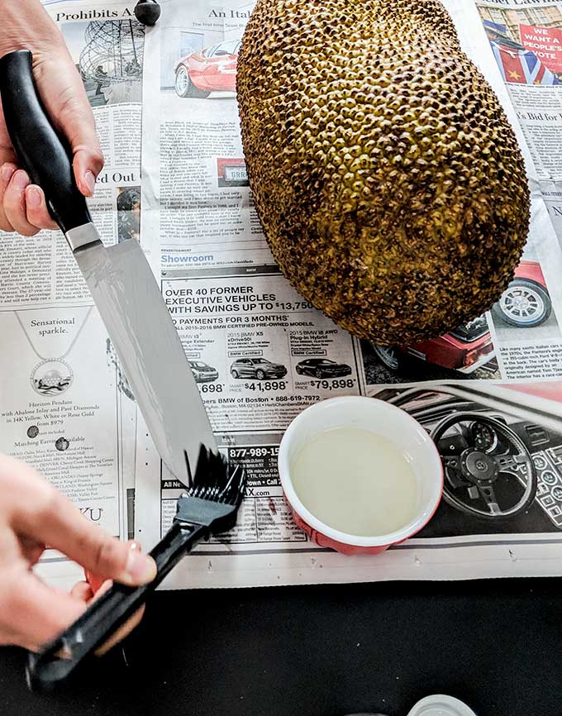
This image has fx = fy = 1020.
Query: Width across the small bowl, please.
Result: 3.6in.
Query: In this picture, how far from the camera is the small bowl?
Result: 22.8in.
